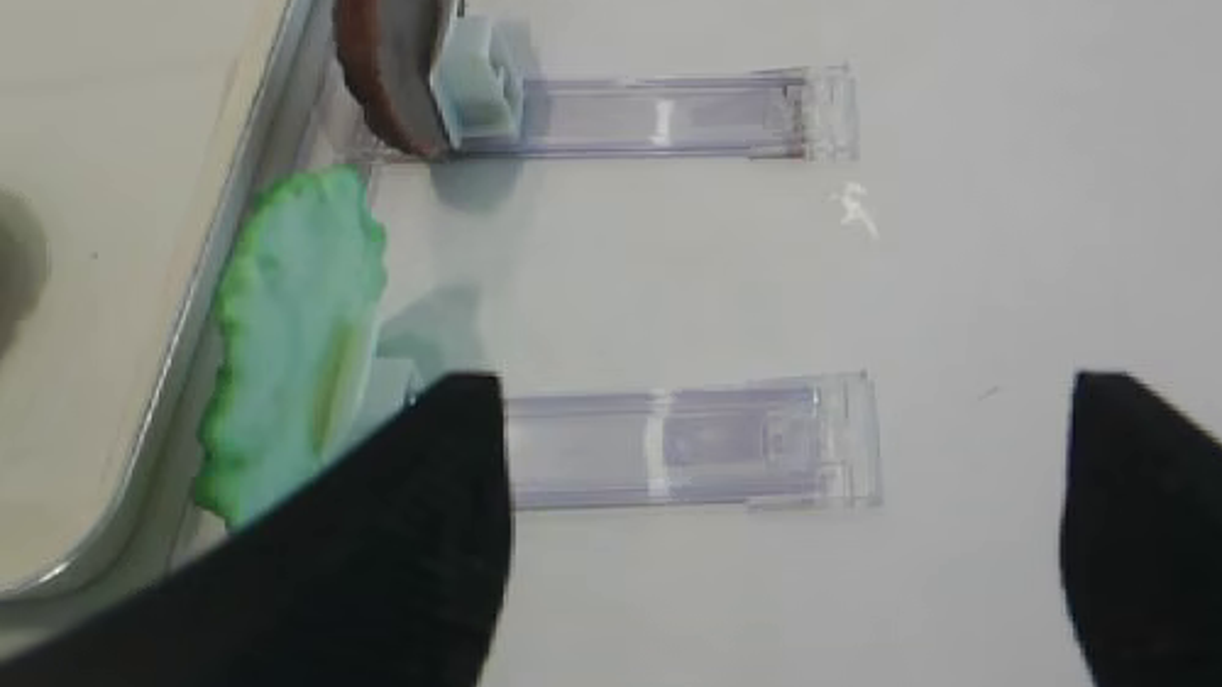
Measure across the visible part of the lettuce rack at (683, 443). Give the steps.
Actual size ≈ 3.4 cm
Edges: (688, 389), (697, 501)
Size in the image = sqrt((697 - 688)^2 + (501 - 389)^2) = 112 px
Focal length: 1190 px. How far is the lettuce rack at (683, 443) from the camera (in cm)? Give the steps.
Distance from the camera = focal length * actual size / size in the image = 1190 * 3.4 / 112 = 36.1 cm
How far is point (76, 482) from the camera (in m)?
0.343
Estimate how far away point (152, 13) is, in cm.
45.6
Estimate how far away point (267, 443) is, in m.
0.264
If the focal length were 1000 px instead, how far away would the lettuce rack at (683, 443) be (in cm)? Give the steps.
Distance from the camera = focal length * actual size / size in the image = 1000 * 3.4 / 112 = 30.4 cm
